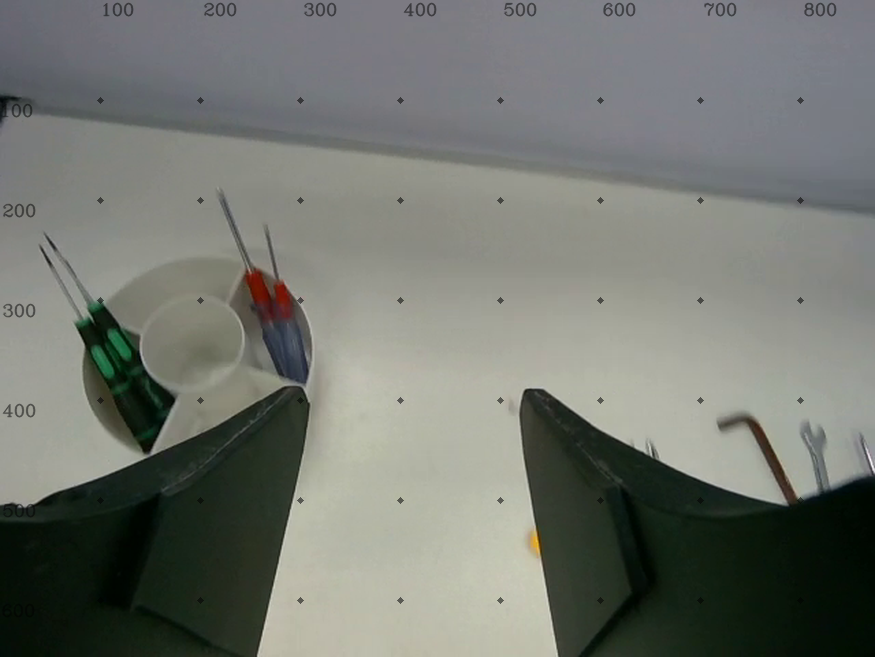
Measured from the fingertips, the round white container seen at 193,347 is 10 inches away.
